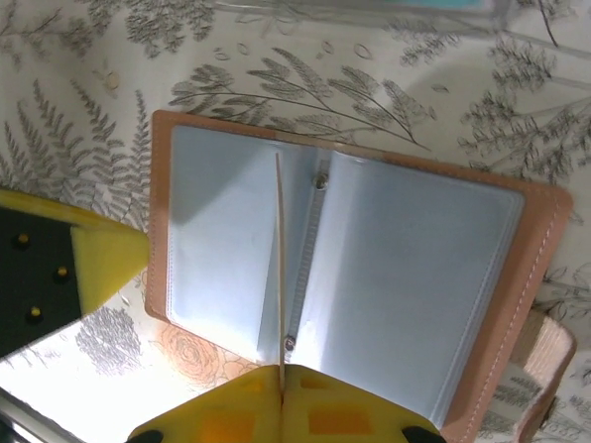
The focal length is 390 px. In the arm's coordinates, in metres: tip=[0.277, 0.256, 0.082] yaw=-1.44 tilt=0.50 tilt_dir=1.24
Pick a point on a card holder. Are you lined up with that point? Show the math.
Card holder: pixel (409, 248)
Spot straight below the gripper: (353, 295)
Gap right in the picture ≈ 0.019 m
Gap up in the picture ≈ 0.021 m
Picture right, in the arm's axes = (cos(yaw), sin(yaw)) = (cos(-1.44), sin(-1.44)) = (0.130, -0.991)
Picture up, in the arm's axes = (-sin(yaw), cos(yaw)) = (0.991, 0.130)
Move = gap right * picture right + gap up * picture up = 0.019 * (0.130, -0.991) + 0.021 * (0.991, 0.130) = (0.023, -0.016) m
Goal = tip + move = (0.277, 0.256) + (0.023, -0.016) = (0.300, 0.240) m
Length of the move = sqrt(0.023^2 + (-0.016)^2) = 0.028 m
Lined up (within 0.02 m)? 0.028 >= 0.02, so no
